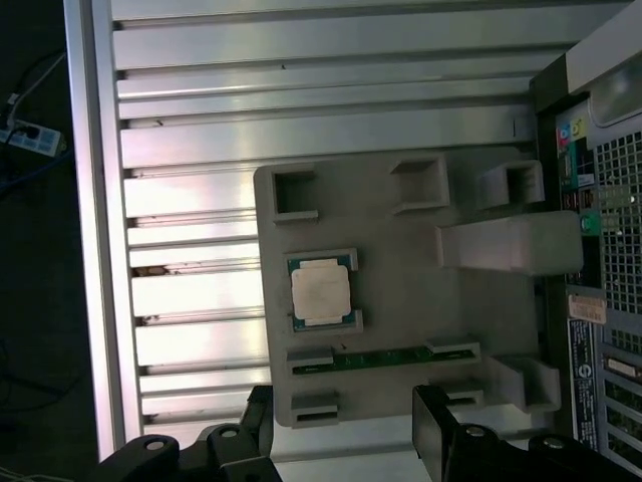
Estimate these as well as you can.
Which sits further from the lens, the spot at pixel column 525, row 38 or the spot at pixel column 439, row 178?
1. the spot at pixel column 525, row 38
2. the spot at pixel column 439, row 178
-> 1.
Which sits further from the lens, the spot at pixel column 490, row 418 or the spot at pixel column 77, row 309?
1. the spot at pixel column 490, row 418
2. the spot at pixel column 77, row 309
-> 2.
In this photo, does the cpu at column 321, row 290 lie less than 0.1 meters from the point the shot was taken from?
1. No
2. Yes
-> 1.
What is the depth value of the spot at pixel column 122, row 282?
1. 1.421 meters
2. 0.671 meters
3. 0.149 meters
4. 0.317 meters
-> 4.
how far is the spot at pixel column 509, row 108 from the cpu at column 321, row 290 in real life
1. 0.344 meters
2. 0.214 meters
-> 2.
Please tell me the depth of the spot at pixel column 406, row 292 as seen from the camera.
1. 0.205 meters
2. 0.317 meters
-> 2.
